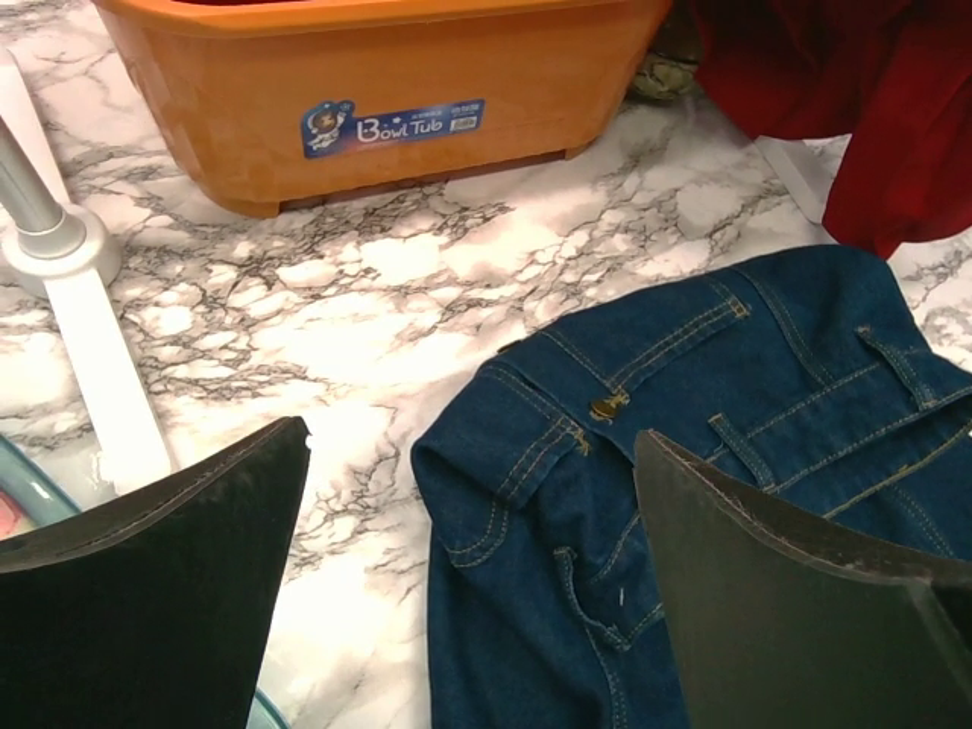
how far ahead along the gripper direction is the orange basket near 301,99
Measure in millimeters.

247 mm

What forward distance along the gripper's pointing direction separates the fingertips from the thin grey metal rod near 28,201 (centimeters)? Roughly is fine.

20 cm

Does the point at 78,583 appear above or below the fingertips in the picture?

Below

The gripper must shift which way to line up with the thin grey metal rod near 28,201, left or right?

Left

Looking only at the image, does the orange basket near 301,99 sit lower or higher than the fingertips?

Higher

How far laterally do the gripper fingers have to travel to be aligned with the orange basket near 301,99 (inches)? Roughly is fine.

4 in to the left

